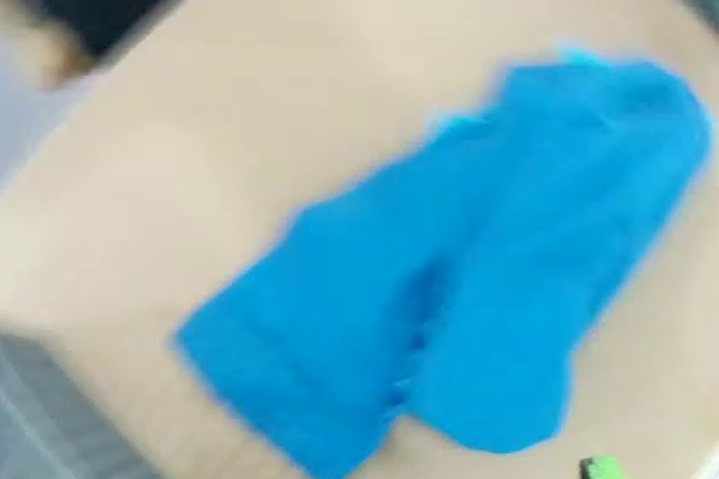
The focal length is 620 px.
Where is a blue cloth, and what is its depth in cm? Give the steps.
Location: (433, 294)
Endpoints: (397, 162), (563, 407)
Span in pixels = sqrt((563 - 397)^2 + (407 - 162)^2) = 296 px
Actual span ≈ 19.9 cm
Depth = focal length * actual span / span in pixels = 620 * 19.9 / 296 = 41.7 cm
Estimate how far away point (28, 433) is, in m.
0.413
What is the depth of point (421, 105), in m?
0.466
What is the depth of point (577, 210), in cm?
38.4
